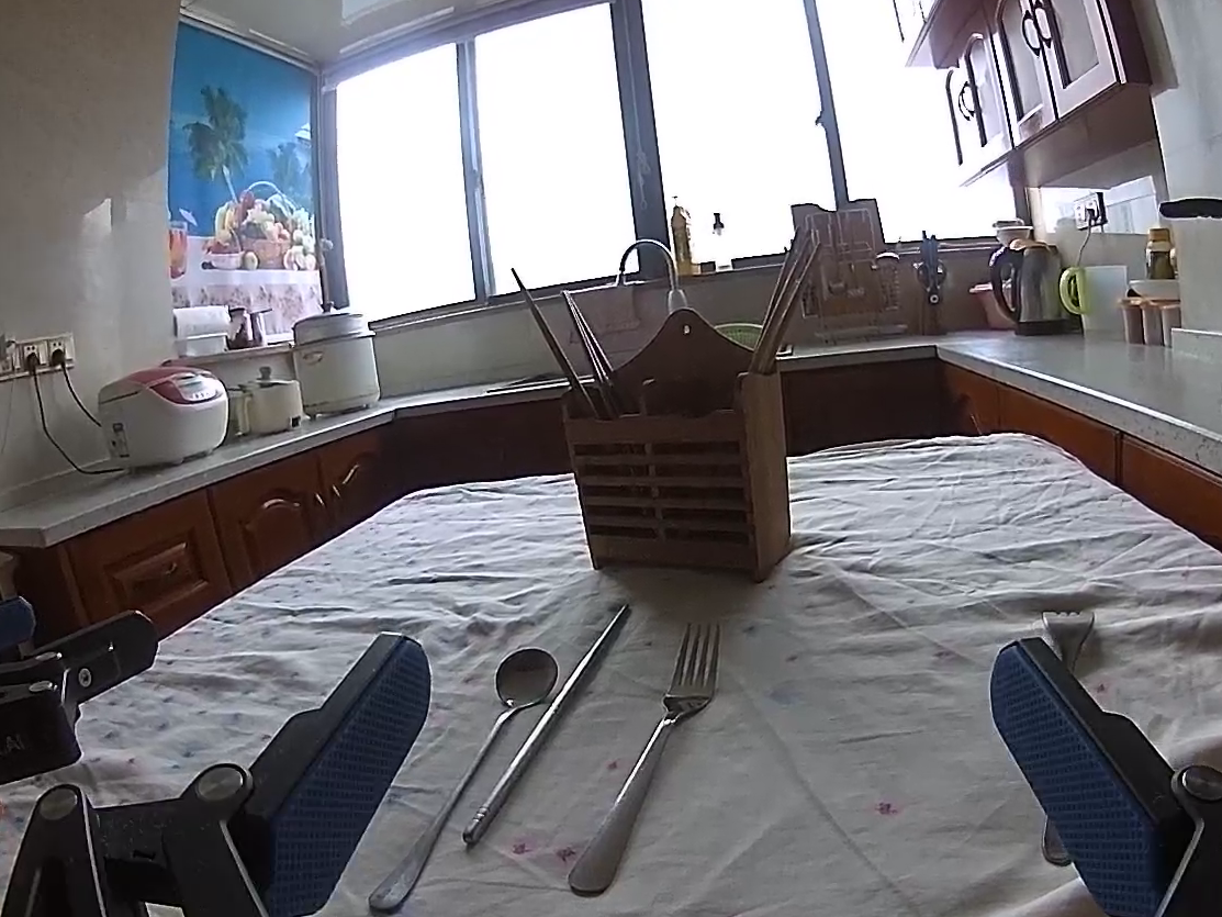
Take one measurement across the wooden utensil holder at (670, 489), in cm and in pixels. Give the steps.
Physical size: about 15.8 cm
Opposite edges: (577, 492), (786, 472)
Apparent size = sqrt((786 - 577)^2 + (492 - 472)^2) = 210 px
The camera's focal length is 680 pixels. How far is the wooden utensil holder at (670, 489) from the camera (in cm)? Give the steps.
Depth = focal length * physical size / apparent size = 680 * 15.8 / 210 = 51.2 cm
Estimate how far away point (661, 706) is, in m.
0.31
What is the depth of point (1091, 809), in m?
0.07
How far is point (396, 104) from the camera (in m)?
2.33
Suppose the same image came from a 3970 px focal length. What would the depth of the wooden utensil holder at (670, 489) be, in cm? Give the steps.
Depth = focal length * physical size / apparent size = 3970 * 15.8 / 210 = 298.7 cm
